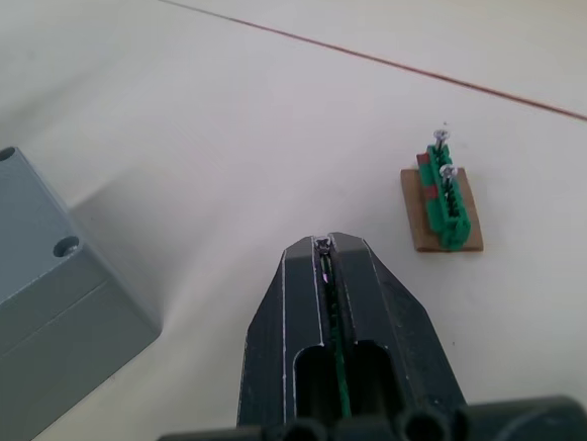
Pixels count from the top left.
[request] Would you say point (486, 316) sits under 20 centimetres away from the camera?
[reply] Yes.
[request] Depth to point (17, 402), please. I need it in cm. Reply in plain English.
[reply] Relative to the camera, point (17, 402) sits at a depth of 11.4 centimetres.
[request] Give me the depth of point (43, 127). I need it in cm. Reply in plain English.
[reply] The distance from the camera to point (43, 127) is 23.8 centimetres.
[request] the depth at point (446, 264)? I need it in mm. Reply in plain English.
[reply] The z-distance from the camera to point (446, 264) is 148 millimetres.
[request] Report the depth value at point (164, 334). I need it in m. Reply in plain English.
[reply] Point (164, 334) is at a depth of 0.145 metres.
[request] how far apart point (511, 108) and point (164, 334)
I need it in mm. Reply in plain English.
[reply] The Euclidean distance from point (511, 108) to point (164, 334) measures 196 millimetres.
